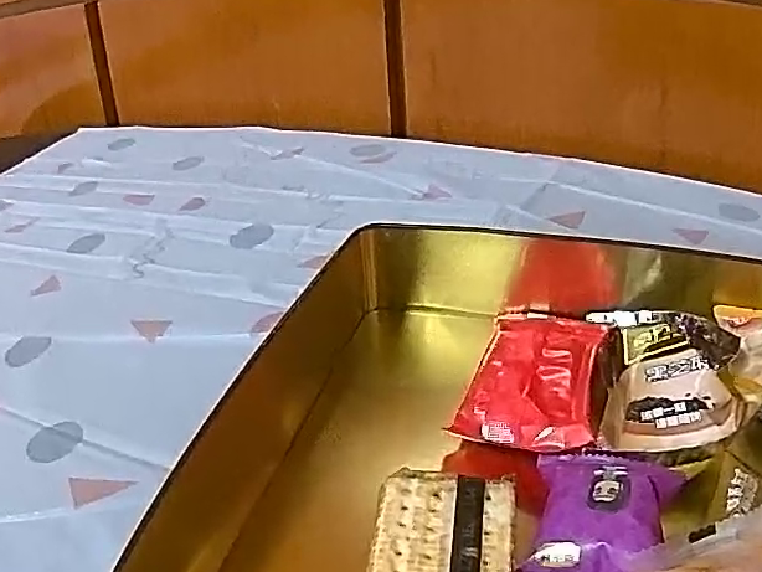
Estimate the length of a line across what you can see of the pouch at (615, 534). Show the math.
True span ≈ 4.2 cm
Opposite edges: (539, 520), (661, 543)
Span in pixels = √((661 − 539)² + (543 − 520)²) = 124 px
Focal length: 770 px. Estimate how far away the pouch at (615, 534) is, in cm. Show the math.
Distance = focal length × true span ÷ span in pixels = 770 × 4.2 ÷ 124 = 26.1 cm
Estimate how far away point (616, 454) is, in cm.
28.9
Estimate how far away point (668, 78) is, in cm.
55.5
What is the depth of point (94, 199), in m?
0.598
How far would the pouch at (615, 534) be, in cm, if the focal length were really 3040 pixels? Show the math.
Distance = focal length × true span ÷ span in pixels = 3040 × 4.2 ÷ 124 = 103.0 cm
